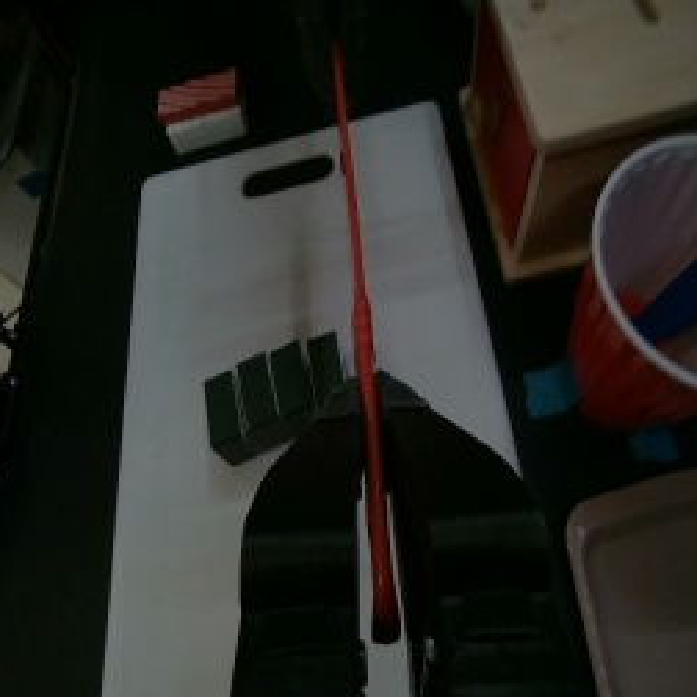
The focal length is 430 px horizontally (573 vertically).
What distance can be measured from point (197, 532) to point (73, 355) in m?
0.174

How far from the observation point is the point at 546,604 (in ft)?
0.233

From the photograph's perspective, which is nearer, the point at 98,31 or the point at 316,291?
the point at 316,291

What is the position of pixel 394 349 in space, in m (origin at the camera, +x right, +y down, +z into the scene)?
(0.034, 0.001, 0.320)

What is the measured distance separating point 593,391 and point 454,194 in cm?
16.4

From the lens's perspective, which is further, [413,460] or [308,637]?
[413,460]

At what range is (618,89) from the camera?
0.234 m

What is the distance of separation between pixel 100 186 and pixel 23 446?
20.1 cm

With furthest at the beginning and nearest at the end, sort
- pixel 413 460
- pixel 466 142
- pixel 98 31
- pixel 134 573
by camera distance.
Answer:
1. pixel 98 31
2. pixel 466 142
3. pixel 134 573
4. pixel 413 460

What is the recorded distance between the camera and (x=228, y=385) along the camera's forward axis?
29.6 cm

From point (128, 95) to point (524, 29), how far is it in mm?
414

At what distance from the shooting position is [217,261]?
14.75 inches

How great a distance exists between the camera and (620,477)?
26.8 cm

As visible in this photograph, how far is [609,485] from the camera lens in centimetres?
26.7

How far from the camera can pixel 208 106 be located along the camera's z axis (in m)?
0.402

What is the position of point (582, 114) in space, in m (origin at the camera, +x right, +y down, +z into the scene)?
(0.127, -0.095, 0.232)

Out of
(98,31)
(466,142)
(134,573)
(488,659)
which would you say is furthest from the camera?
(98,31)

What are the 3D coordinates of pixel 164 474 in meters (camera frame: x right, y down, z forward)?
(-0.136, 0.069, 0.317)

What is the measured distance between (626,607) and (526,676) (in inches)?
9.31

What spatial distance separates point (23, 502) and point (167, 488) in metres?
0.119

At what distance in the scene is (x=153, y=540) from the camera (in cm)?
30.2

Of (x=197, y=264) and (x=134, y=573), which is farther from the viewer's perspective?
(x=197, y=264)

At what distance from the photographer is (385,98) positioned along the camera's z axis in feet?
1.337
